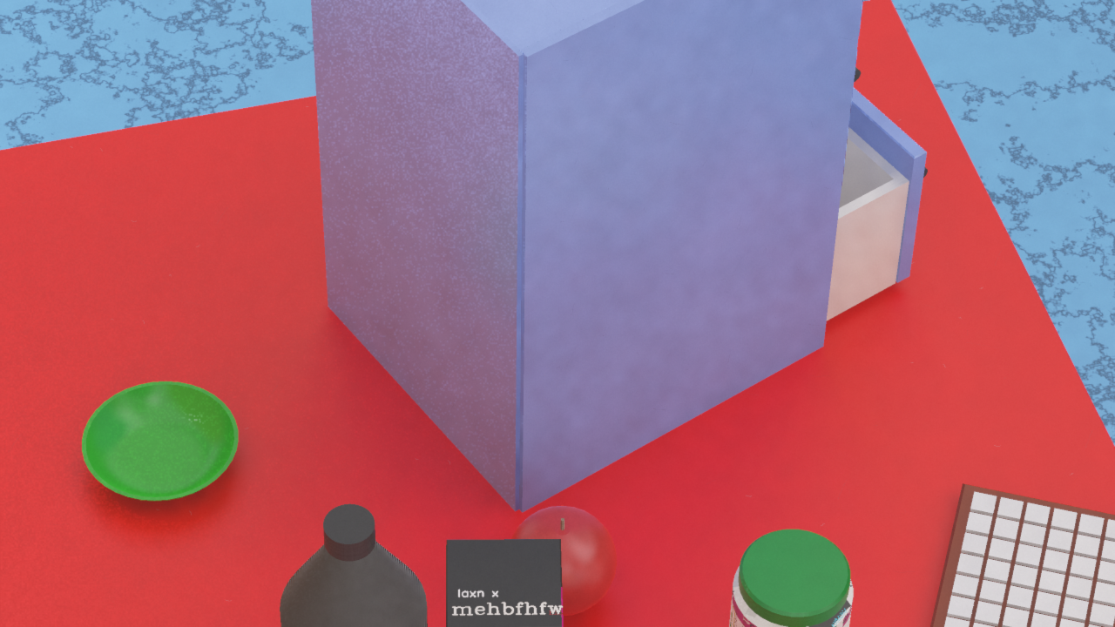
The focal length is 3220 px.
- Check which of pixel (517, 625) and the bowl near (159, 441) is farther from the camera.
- the bowl near (159, 441)
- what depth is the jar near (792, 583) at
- 6.8 feet
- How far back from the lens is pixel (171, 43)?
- 13.0 feet
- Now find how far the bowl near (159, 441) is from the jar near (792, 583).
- 1.6 feet
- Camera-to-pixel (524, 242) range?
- 6.8 feet
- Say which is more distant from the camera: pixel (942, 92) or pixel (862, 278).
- pixel (942, 92)
